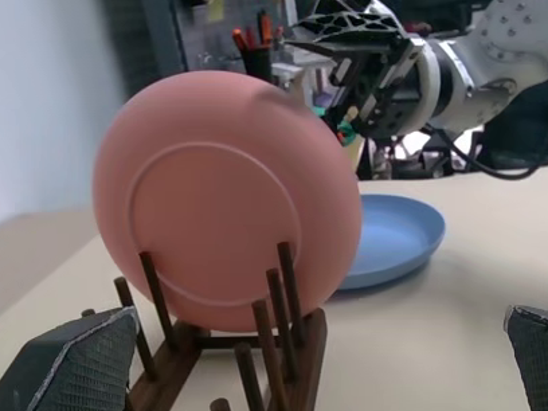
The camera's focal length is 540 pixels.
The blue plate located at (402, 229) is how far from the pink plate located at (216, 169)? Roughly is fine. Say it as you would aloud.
Two hundred seventy-four millimetres
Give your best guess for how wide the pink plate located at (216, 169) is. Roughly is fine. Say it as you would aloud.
One hundred seventy-three millimetres
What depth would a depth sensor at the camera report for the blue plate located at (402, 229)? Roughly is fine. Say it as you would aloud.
Five hundred thirty-eight millimetres
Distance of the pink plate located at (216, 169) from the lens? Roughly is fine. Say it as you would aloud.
Three hundred nineteen millimetres
